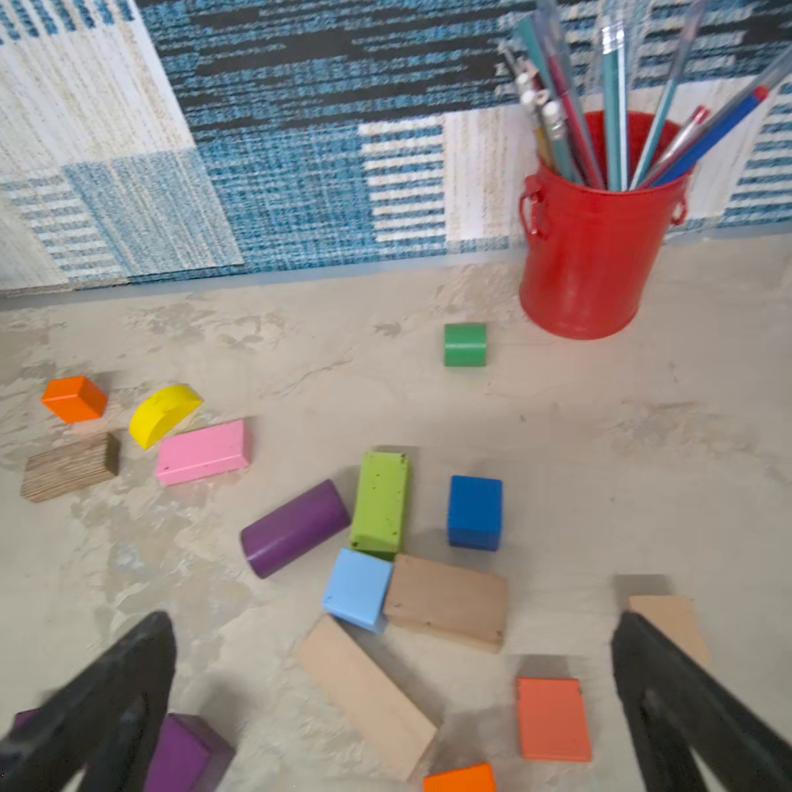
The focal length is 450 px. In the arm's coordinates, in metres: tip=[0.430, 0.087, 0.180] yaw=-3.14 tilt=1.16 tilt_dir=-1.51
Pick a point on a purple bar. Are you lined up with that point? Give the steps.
Purple bar: pixel (303, 523)
Going straight down, the gripper lands at: (438, 726)
Gap right in the image ≈ -0.073 m
Gap up in the image ≈ 0.088 m
Image right, in the arm's axes = (cos(yaw), sin(yaw)) = (cos(-3.14), sin(-3.14)) = (-1.000, -0.002)
Image up, in the arm's axes = (-sin(yaw), cos(yaw)) = (0.002, -1.000)
Move = gap right × image right + gap up × image up = -0.073 × (-1.000, -0.002) + 0.088 × (0.002, -1.000) = (0.073, -0.088) m
Target = tip + move = (0.430, 0.087) + (0.073, -0.088) = (0.503, -0.001) m
Length of the move = √(0.073² + (-0.088)²) = 0.114 m
Lined up (within 0.02 m)? 0.114 ≥ 0.02, so no
